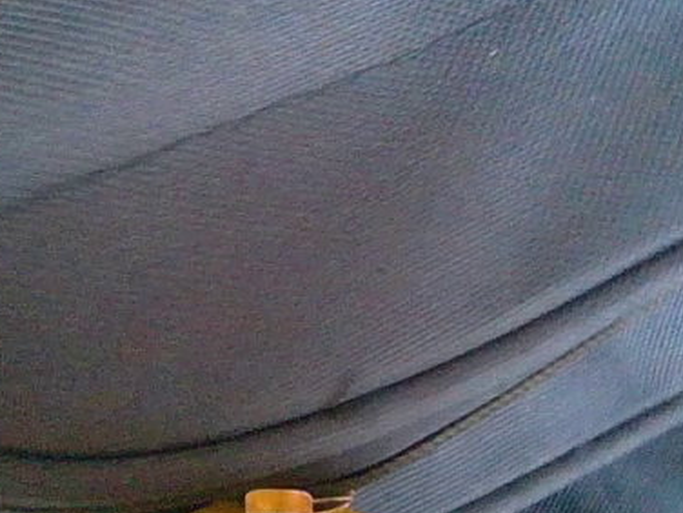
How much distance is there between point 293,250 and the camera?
0.082m

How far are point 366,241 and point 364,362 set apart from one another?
15 millimetres

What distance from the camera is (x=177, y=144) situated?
7.6 cm

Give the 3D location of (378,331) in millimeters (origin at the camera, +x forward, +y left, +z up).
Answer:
(88, -4, -9)

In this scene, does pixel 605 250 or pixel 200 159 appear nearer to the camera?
pixel 200 159

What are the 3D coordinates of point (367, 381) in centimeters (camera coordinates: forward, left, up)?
(8.9, -0.3, -1.5)

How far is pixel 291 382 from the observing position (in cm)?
8.6

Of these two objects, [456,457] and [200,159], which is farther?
[456,457]

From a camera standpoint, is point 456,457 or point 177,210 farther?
point 456,457

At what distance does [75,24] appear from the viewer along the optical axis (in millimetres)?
69

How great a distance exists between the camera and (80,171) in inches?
2.85

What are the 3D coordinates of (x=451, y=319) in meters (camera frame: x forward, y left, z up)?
(0.091, -0.013, -0.008)

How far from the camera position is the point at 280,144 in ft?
0.260

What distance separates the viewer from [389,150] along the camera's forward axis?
83mm

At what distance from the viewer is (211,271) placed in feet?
0.261

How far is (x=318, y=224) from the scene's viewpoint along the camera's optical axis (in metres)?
0.082

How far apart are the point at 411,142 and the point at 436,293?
1.8cm

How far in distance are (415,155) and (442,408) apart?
3.4cm

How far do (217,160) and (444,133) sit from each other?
0.027 m

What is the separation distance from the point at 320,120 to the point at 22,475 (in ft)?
0.171
